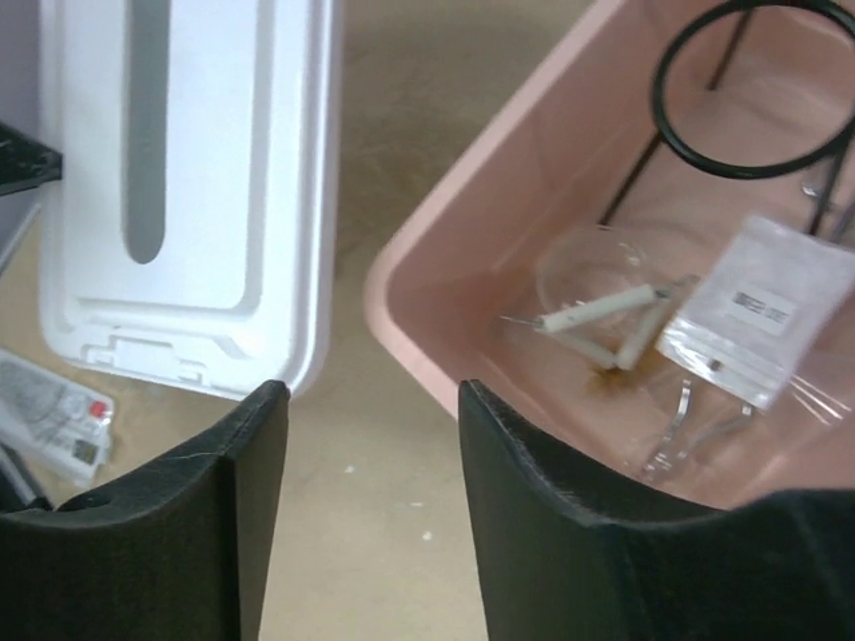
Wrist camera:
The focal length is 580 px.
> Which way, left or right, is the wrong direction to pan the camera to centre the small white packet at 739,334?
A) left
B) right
A
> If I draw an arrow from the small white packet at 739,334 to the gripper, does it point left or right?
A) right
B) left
B
